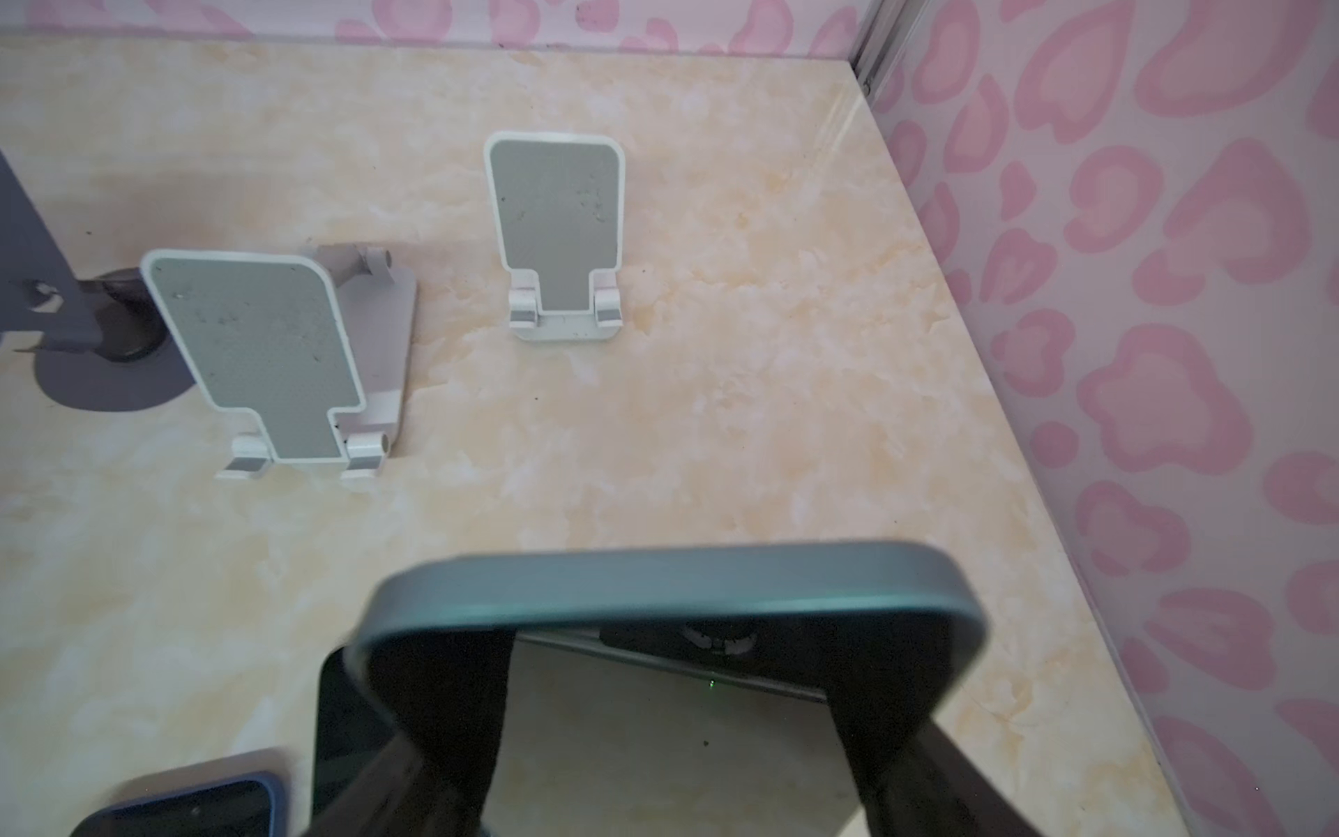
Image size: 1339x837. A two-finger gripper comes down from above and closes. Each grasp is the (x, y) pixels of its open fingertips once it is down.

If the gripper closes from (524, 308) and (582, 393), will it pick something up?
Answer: No

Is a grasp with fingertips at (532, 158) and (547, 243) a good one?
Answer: Yes

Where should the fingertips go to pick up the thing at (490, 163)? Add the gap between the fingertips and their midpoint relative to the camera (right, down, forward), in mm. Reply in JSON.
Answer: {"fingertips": [[475, 184], [639, 199]], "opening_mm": 83, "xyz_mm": [-55, -111, 243]}

